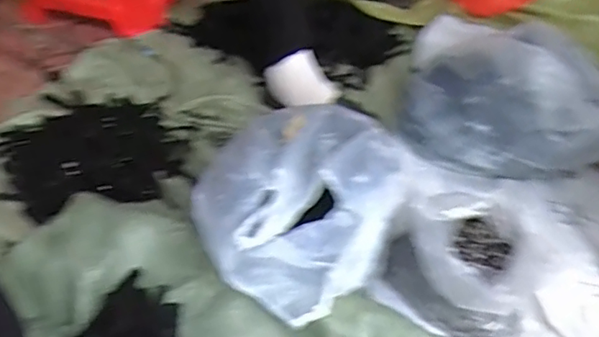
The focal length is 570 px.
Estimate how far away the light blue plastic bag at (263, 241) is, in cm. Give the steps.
Endpoints: (359, 112), (241, 292)
Actual span: about 31.7 cm
Apparent span = sqrt((359 - 241)^2 + (292 - 112)^2) = 215 px
Depth = focal length * actual span / apparent span = 570 * 31.7 / 215 = 84.0 cm
